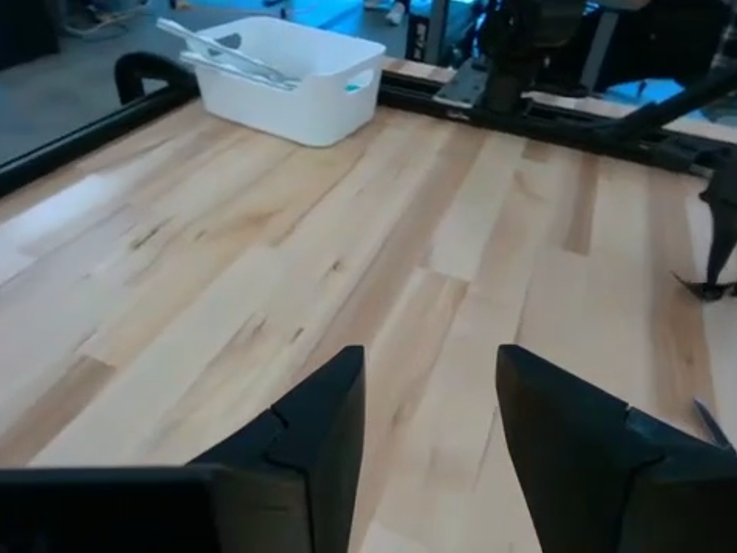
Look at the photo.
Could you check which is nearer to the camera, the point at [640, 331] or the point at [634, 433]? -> point at [634, 433]
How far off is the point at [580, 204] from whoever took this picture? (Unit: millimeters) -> 496
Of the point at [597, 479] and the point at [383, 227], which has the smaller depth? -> point at [597, 479]
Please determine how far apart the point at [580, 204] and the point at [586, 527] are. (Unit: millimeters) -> 478
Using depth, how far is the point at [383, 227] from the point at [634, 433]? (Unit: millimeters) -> 385
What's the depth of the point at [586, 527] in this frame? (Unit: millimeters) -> 68
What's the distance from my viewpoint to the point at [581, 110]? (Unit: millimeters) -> 646
